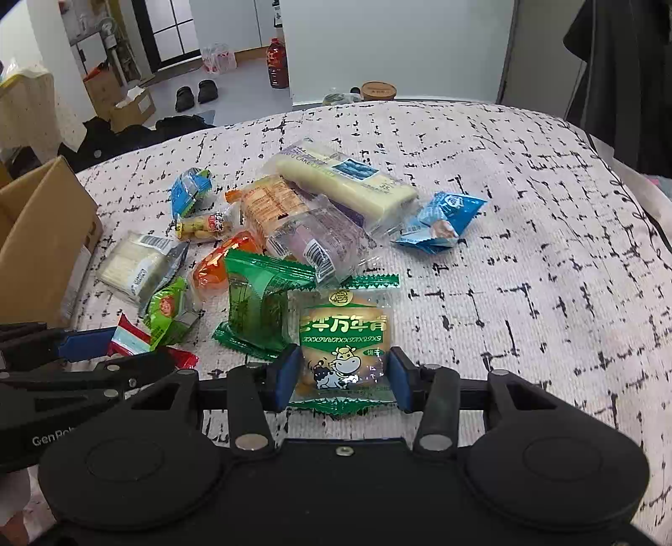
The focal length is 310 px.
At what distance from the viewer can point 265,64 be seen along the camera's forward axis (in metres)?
1.73

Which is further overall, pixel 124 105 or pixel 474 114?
pixel 124 105

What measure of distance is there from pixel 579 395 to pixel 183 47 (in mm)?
3327

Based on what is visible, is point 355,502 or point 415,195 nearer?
point 355,502

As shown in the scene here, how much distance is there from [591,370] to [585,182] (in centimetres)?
19.2

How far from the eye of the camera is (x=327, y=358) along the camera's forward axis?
13.5 centimetres

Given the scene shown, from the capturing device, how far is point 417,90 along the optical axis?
116.6 centimetres

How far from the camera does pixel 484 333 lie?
6.77 inches

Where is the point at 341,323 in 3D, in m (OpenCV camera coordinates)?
(-0.001, 0.021, 0.141)

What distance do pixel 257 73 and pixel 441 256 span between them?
6.585ft

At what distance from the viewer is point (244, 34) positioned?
1718 mm

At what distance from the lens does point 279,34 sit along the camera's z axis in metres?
1.26

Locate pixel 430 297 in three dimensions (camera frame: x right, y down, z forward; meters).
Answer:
(0.054, 0.013, 0.190)

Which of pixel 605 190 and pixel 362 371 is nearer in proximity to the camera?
pixel 362 371

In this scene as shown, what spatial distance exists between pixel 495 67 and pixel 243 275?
4.723 ft

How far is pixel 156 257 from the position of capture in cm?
20.1

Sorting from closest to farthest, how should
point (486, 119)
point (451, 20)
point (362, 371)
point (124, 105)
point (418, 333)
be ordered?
1. point (362, 371)
2. point (418, 333)
3. point (486, 119)
4. point (451, 20)
5. point (124, 105)

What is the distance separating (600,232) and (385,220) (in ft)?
0.64

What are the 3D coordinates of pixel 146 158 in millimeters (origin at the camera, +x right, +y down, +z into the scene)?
(-251, -151, 322)

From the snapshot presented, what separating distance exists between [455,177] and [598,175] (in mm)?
163

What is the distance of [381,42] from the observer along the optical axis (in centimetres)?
98.8

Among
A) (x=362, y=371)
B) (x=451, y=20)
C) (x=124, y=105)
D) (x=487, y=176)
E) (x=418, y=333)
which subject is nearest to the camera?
(x=362, y=371)

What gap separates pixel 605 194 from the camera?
21.4 centimetres
